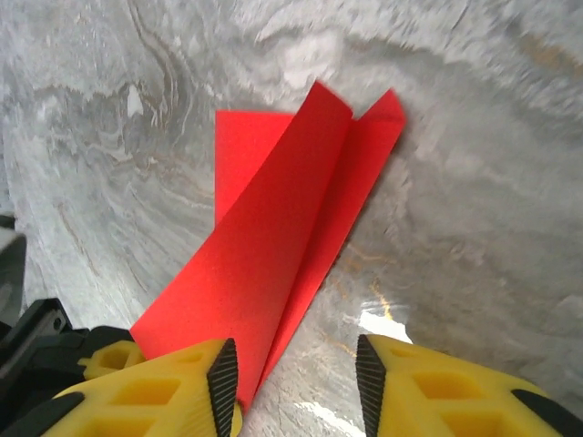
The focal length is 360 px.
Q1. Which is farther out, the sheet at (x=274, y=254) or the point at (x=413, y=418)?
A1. The sheet at (x=274, y=254), by depth.

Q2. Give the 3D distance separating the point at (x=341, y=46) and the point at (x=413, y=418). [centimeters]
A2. Estimated: 9.3 centimeters.

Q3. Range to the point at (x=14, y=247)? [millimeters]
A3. 117 millimeters from the camera.

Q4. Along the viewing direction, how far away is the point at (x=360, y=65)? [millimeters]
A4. The camera is 98 millimeters from the point at (x=360, y=65).

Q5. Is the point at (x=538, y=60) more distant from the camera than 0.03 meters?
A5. Yes

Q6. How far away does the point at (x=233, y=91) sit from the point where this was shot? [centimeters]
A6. It's 13.8 centimeters away.

